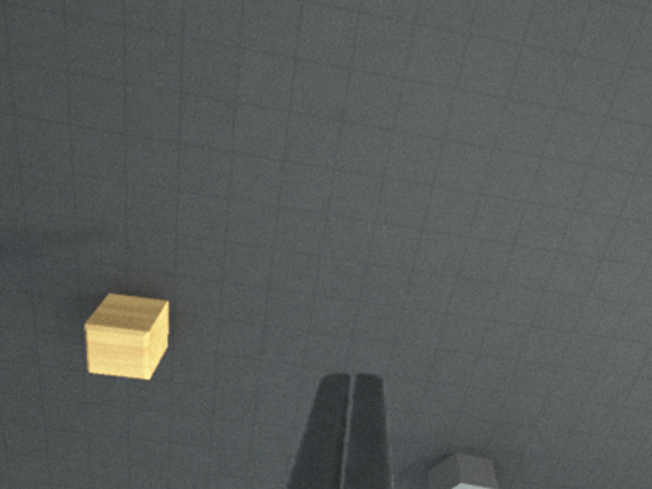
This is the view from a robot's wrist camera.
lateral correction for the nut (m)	0.039 to the right
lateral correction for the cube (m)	0.090 to the left
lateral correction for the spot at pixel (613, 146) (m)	0.090 to the right
